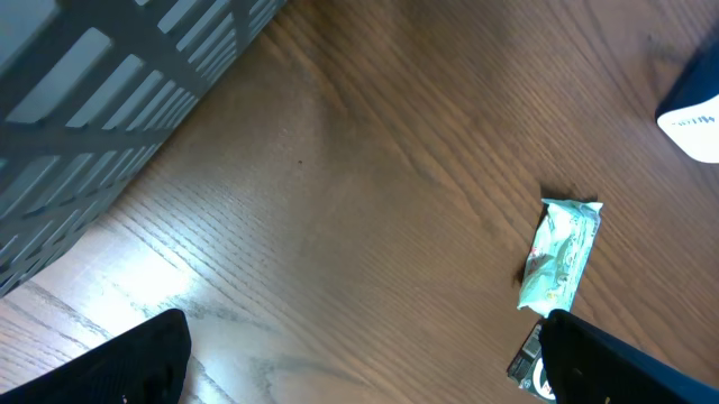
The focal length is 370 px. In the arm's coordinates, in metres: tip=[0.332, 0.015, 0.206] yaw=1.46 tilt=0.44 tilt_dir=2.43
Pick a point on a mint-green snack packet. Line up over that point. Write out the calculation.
Mint-green snack packet: at (567, 229)
Spot straight below the gripper: (294, 218)
Error right in the image ~ 0.244 m
Error up in the image ~ -0.012 m
Image right, in the arm's axes = (cos(yaw), sin(yaw)) = (cos(1.46), sin(1.46)) = (0.111, 0.994)
Image up, in the arm's axes = (-sin(yaw), cos(yaw)) = (-0.994, 0.111)
Move = error right * image right + error up * image up = 0.244 * (0.111, 0.994) + (-0.012) * (-0.994, 0.111) = (0.039, 0.241) m
Target = tip + move = (0.332, 0.015) + (0.039, 0.241) = (0.371, 0.256) m
Length of the move = sqrt(0.039**2 + 0.241**2) = 0.244 m
Lined up before moving (within 0.02 m)? 0.244 >= 0.02, so no
